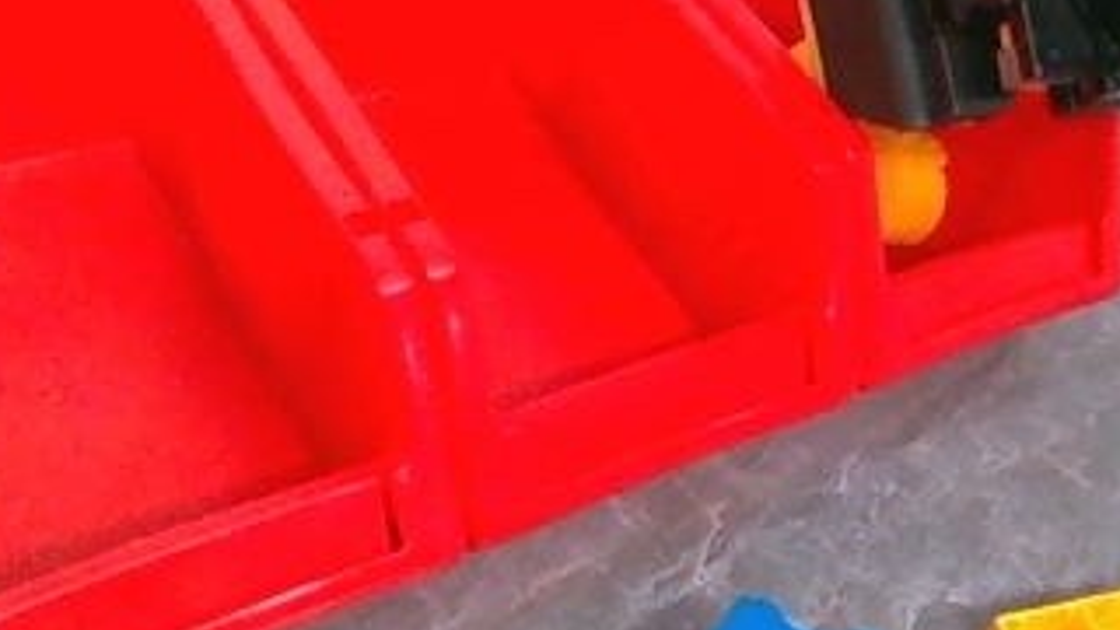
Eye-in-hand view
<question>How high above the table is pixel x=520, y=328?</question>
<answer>0.000 m</answer>
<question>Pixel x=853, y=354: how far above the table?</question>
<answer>0.040 m</answer>
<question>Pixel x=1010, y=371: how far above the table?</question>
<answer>0.000 m</answer>
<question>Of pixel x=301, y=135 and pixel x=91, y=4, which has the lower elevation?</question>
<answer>Pixel x=91, y=4</answer>
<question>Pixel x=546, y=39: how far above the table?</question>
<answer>0.035 m</answer>
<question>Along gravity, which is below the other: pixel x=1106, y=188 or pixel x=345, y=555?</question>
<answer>Pixel x=345, y=555</answer>
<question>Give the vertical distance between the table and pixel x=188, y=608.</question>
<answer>0.038 m</answer>
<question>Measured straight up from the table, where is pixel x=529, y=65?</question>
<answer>0.021 m</answer>
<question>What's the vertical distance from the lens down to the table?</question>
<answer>0.294 m</answer>
